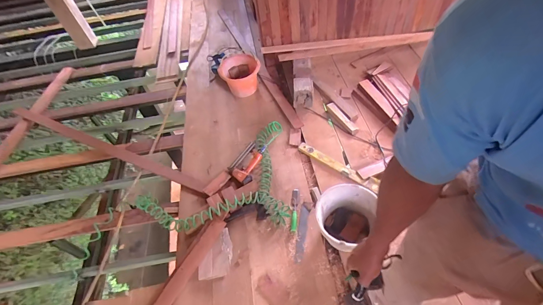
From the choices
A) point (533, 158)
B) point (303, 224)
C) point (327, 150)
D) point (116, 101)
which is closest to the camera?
point (533, 158)

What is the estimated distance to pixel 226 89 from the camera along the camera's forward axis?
1905mm

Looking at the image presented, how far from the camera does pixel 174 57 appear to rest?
6.880ft

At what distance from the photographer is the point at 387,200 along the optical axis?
490mm

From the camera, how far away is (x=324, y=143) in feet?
5.19

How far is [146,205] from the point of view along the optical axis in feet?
4.83

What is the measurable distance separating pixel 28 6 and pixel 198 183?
6.341ft

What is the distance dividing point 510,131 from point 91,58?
247.3 cm

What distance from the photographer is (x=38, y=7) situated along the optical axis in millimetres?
2025

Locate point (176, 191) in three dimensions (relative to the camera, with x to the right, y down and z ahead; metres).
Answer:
(-0.522, 0.213, 1.541)

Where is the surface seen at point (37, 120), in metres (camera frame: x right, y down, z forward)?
(-1.380, -0.192, 1.652)

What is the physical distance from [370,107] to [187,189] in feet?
3.75

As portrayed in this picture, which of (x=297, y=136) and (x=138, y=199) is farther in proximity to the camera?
(x=297, y=136)

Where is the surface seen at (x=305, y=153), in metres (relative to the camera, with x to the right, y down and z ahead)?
(0.194, 0.004, 1.585)

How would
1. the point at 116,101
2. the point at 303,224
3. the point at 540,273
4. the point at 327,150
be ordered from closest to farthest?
the point at 540,273 < the point at 303,224 < the point at 327,150 < the point at 116,101

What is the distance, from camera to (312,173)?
1.53 meters

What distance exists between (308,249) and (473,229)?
854mm

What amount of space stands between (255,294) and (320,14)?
1.64 meters

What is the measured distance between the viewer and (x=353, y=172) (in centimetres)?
144.9

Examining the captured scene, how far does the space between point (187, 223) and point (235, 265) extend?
0.30m

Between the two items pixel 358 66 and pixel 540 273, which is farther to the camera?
pixel 358 66

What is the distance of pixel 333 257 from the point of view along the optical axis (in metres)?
1.25

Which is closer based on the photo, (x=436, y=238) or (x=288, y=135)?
(x=436, y=238)
